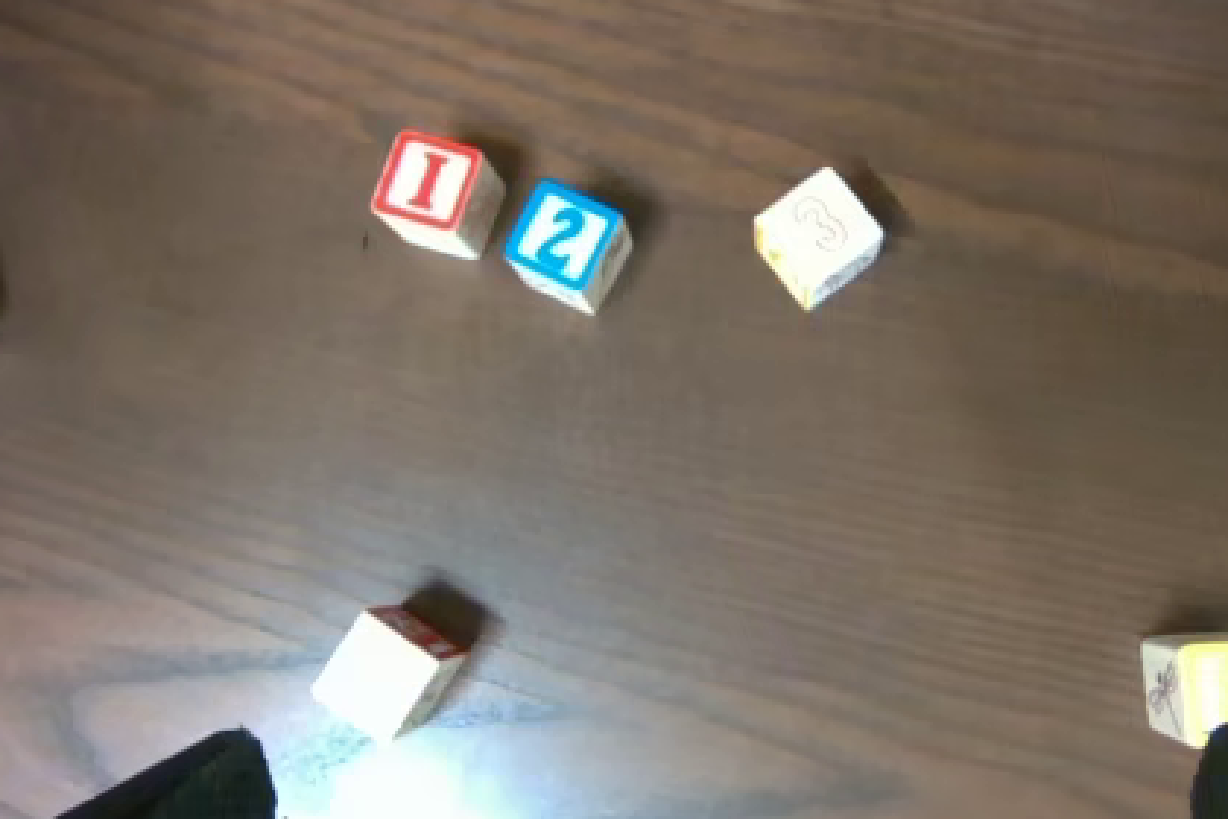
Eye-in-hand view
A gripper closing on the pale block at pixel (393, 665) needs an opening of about 33mm.
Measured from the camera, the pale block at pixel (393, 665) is 291mm away.
